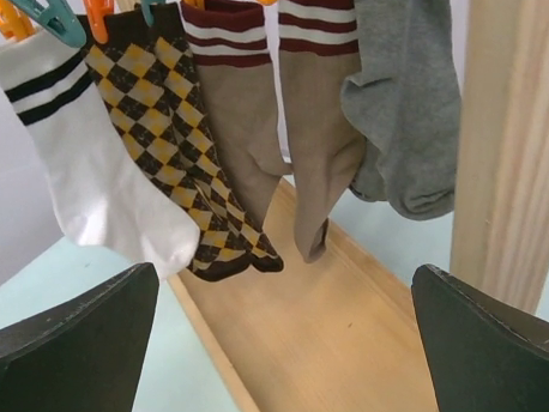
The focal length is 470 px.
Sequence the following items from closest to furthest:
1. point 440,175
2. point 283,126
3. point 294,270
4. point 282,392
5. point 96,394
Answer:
point 96,394
point 440,175
point 283,126
point 282,392
point 294,270

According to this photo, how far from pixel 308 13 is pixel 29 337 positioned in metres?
0.30

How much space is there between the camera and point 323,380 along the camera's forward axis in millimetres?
525

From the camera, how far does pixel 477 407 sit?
9.7 cm

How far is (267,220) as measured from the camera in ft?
2.47

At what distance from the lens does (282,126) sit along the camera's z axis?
46.3 cm

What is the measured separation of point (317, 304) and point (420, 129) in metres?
0.31

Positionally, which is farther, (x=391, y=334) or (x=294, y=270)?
(x=294, y=270)

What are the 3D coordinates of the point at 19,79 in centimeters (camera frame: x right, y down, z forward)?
(-16.5, -8.2, 30.8)

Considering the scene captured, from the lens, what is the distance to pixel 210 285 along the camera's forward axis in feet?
2.20

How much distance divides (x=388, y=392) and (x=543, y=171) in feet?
1.34

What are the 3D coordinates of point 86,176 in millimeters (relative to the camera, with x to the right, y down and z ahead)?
(-146, -23, 370)

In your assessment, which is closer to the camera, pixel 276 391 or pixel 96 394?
pixel 96 394

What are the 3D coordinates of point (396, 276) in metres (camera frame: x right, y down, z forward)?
(0.168, 0.097, 0.639)

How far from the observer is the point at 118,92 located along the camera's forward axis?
0.42m

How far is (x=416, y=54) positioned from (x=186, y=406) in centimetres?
44.9

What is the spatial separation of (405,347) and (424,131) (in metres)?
0.28

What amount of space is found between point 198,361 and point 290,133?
1.067 ft

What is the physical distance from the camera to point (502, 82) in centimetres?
12.2

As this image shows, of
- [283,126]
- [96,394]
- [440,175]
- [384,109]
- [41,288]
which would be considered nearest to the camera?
[96,394]

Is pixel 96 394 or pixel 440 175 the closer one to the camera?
pixel 96 394

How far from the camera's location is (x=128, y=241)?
1.370 feet

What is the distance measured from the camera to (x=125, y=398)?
120mm
